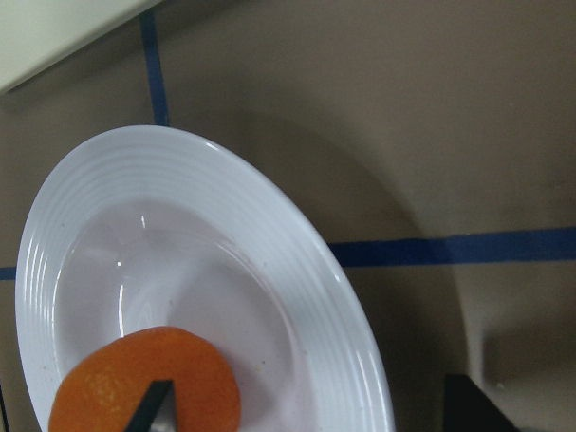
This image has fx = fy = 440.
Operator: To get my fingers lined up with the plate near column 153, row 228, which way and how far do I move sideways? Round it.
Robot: Looks like 7cm to the left.
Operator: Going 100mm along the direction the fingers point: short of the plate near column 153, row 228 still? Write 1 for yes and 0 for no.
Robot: 0
